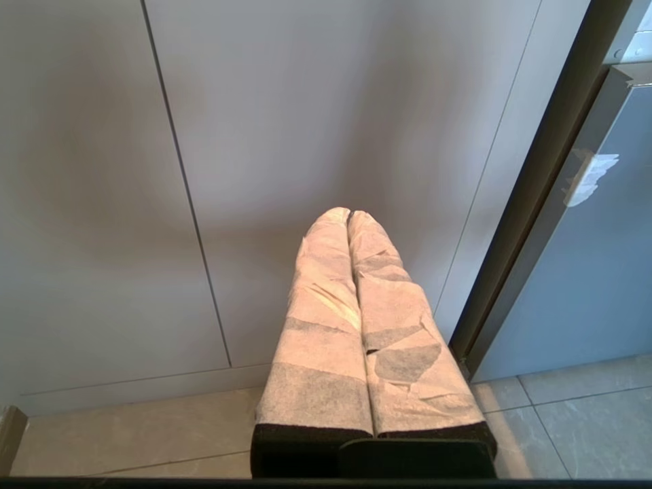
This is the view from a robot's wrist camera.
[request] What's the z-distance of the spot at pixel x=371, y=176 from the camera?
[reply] ~26.4 inches
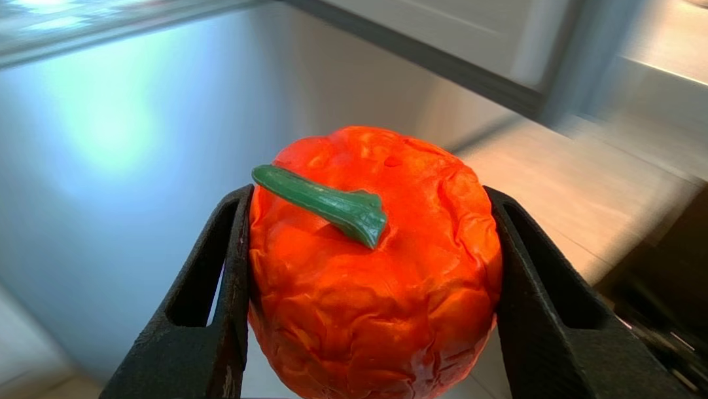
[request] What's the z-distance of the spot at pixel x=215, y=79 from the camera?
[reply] ~28.6 inches
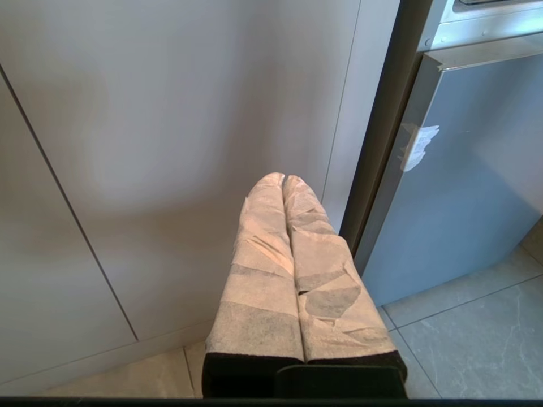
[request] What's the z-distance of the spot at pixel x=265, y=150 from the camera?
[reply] ~24.5 inches
